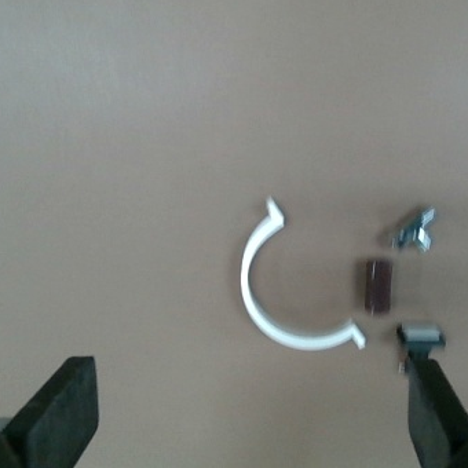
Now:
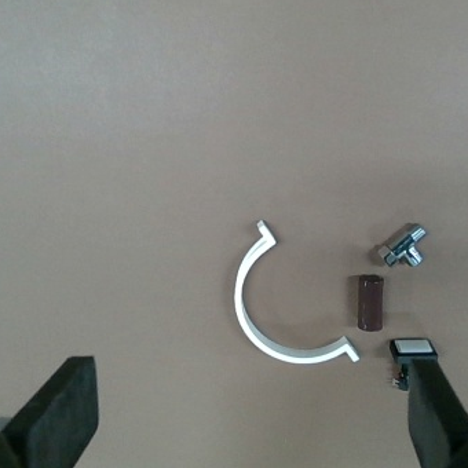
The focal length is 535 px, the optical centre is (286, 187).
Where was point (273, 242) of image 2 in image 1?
[281, 224]
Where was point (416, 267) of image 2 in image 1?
[425, 251]
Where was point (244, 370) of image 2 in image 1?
[248, 355]
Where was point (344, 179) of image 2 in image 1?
[355, 160]
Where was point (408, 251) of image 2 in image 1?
[417, 234]
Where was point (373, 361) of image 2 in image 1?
[380, 347]
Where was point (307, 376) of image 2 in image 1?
[312, 362]
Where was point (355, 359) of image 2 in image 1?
[362, 346]
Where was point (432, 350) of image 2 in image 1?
[440, 337]
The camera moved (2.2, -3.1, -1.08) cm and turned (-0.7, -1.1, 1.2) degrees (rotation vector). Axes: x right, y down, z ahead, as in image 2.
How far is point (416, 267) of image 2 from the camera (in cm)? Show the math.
In image 1: (425, 251)
Lens distortion: small
Without the rotation = (425, 251) rotated by (0.7, 1.1, -1.2) degrees = (437, 242)
Shift in y = 242 - 267 = -25 px
Pixels from centre = 242 - 187 = 55 px
Depth = (focal length * move down - pixels from centre * move ahead) / shift = (535 * (-3.1) - 55 * (-1.08)) / (-25) = (-1658.5 - (-59.4)) / (-25) = -1599.1 / (-25) = 64.0 cm
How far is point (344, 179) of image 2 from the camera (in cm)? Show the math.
In image 1: (355, 160)
Lens distortion: small
Without the rotation = (355, 160) rotated by (0.7, 1.1, -1.2) degrees = (365, 152)
Shift in y = 152 - 179 = -27 px
Pixels from centre = 152 - 187 = -35 px
Depth = (focal length * move down - pixels from centre * move ahead) / shift = (535 * (-3.1) - (-35) * (-1.08)) / (-27) = (-1658.5 - 37.8) / (-27) = -1696.3 / (-27) = 62.8 cm
